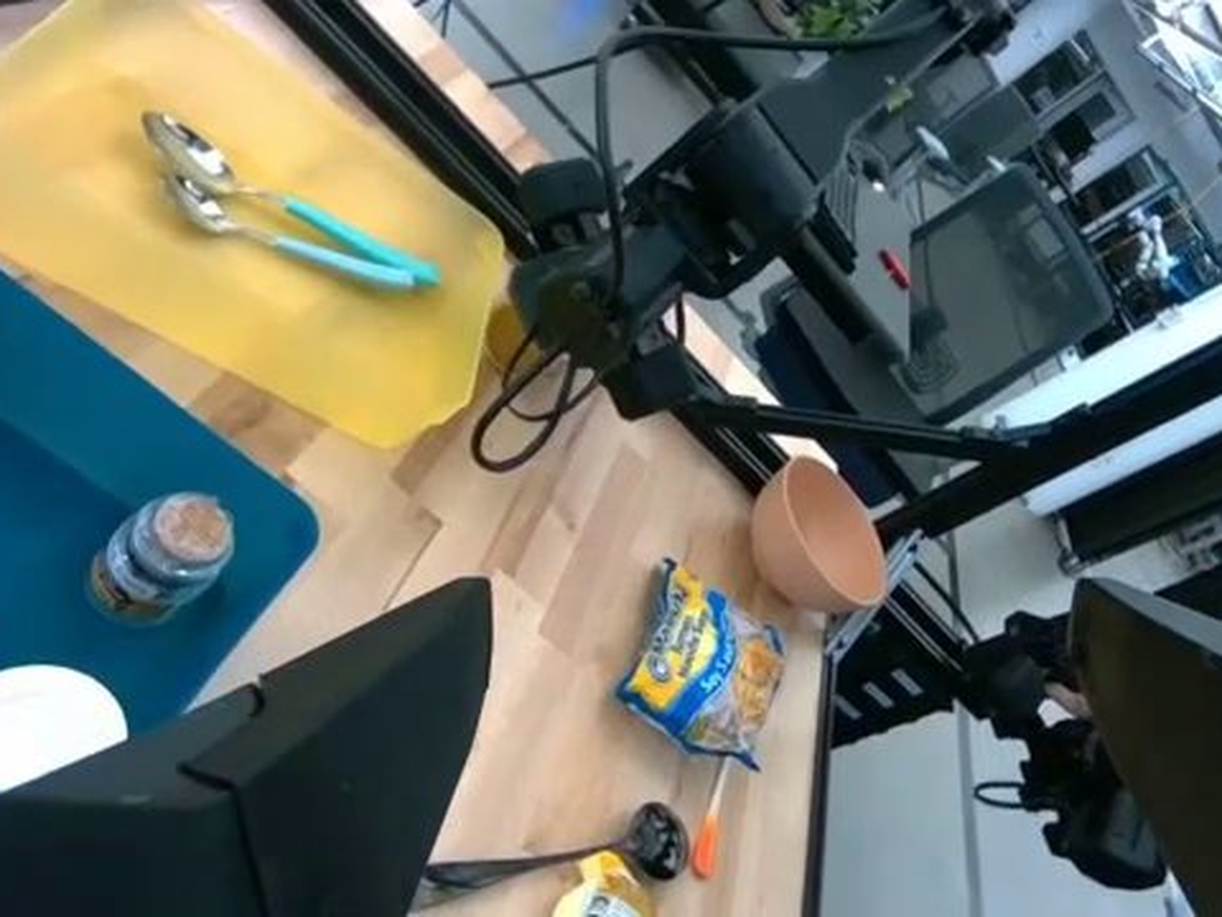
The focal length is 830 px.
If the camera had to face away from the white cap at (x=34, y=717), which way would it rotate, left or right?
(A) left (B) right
(B)

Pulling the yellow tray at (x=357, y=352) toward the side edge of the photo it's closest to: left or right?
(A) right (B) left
(B)

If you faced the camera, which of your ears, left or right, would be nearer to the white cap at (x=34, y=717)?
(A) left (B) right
(B)

